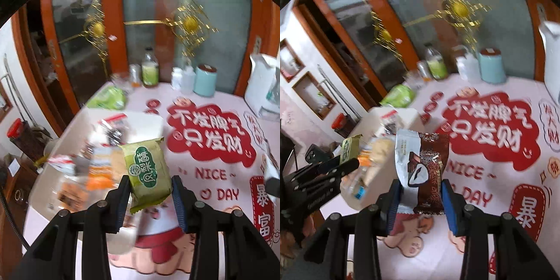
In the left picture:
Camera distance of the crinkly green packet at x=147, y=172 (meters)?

about 0.116 m

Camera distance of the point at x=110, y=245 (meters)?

about 0.192 m

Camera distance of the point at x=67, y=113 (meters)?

about 1.226 m

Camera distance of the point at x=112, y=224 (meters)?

about 0.064 m

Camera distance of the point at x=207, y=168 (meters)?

about 0.314 m

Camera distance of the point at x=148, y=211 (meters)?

about 0.262 m

